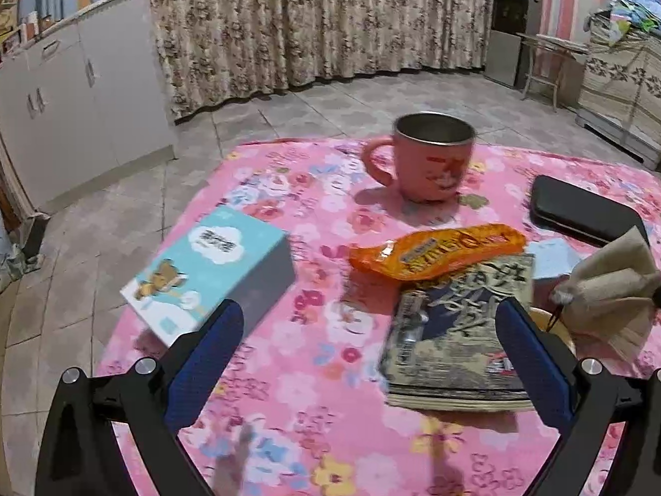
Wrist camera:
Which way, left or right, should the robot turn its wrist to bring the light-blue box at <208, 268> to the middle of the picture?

left

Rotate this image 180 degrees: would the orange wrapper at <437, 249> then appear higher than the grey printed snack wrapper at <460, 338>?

no

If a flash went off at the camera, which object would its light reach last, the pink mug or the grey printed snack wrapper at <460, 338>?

the pink mug

